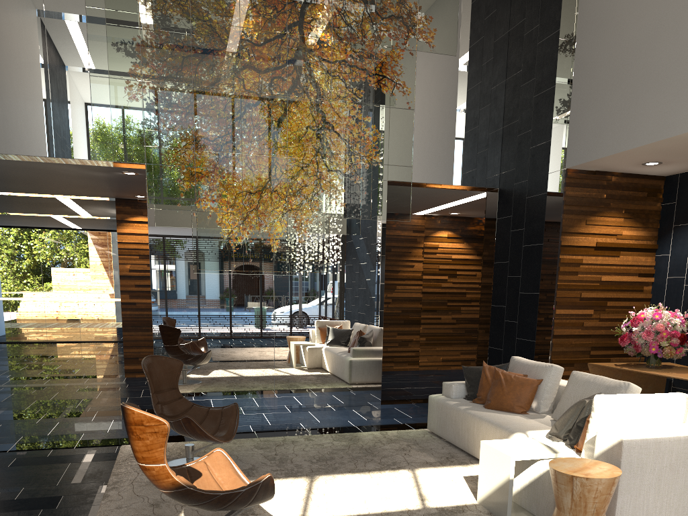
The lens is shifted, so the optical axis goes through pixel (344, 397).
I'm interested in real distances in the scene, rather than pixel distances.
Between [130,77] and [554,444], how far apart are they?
16.1 ft

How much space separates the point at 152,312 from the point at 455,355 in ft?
20.2

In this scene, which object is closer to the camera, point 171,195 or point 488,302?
point 171,195

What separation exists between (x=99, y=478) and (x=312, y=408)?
3.21 m

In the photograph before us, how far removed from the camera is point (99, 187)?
7.98 meters

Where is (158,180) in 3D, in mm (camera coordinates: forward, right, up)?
(5553, -1781, 2078)

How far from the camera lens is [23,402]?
24.2 feet

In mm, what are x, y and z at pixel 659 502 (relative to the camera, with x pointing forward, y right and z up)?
(3551, 1933, -644)

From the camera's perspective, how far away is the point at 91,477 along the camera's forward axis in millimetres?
4598

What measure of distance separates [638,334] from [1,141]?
6.79 meters

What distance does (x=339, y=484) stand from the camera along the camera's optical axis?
14.8 feet

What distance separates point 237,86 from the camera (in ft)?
18.3

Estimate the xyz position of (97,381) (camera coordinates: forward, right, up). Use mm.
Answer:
(9060, -3861, 249)

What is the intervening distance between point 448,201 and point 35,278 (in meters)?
10.8

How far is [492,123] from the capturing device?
730cm

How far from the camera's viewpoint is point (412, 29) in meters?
5.93

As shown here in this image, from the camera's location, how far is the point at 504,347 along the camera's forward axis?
749 cm

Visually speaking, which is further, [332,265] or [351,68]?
[332,265]

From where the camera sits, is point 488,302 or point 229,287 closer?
point 229,287

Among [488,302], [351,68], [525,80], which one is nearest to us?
[351,68]

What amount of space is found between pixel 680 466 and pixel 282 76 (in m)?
4.94

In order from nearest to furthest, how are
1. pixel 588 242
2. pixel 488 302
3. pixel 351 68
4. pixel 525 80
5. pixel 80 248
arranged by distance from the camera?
pixel 351 68 < pixel 588 242 < pixel 525 80 < pixel 488 302 < pixel 80 248

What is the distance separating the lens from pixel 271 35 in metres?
5.59
